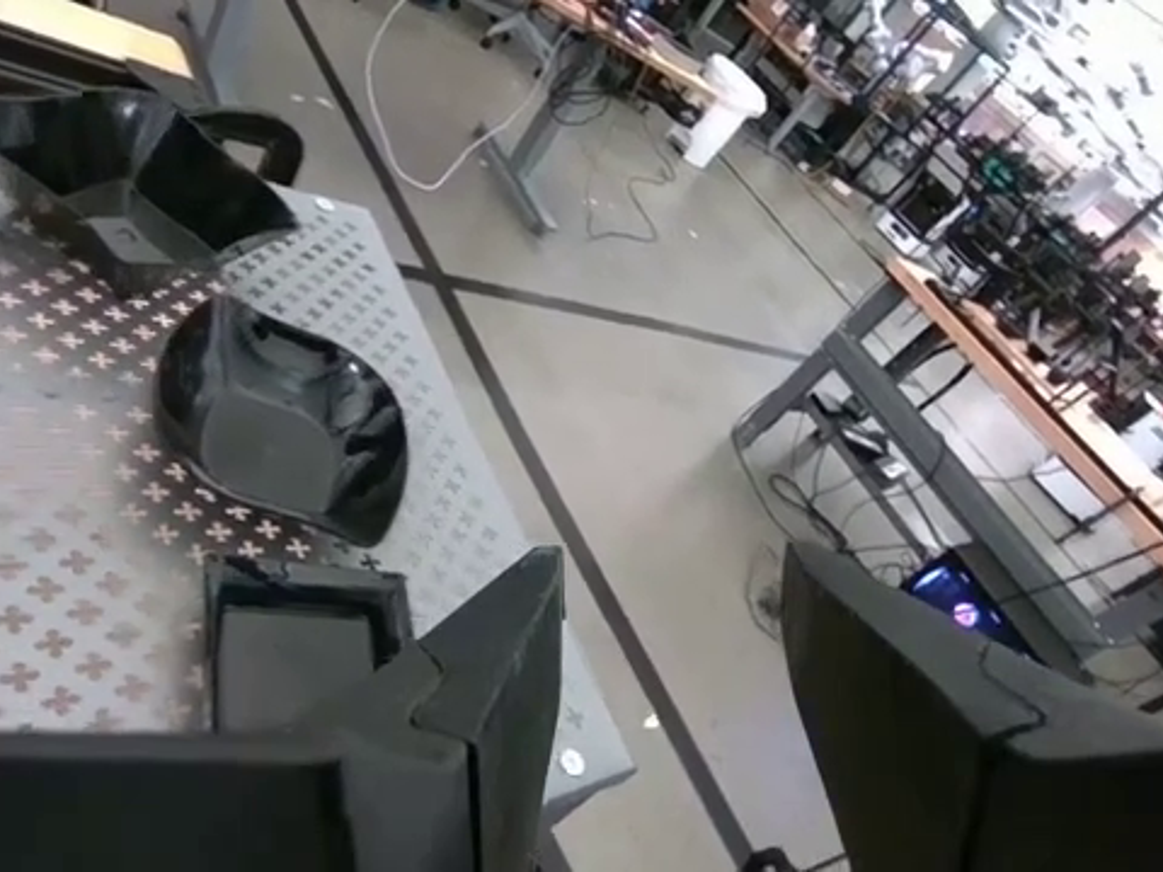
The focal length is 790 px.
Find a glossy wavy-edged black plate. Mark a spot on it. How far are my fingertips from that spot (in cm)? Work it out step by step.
Where the fingertips would meet: pixel (666, 575), depth ~ 10.9 cm
Glossy wavy-edged black plate: pixel (277, 410), depth ~ 27.2 cm
Forward = object depth - fingertip depth = 27.2 - 10.9 = 16.3 cm
Right of the fingertips ~ -11.9 cm
Down from the fingertips ~ -2.9 cm
Distance = sqrt(forward**2 + right**2 + down**2) = sqrt(16.3**2 + (-11.9)**2 + (-2.9)**2) = 20.4 cm
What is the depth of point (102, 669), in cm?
20.4
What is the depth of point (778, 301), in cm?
423.0
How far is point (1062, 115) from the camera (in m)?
4.44
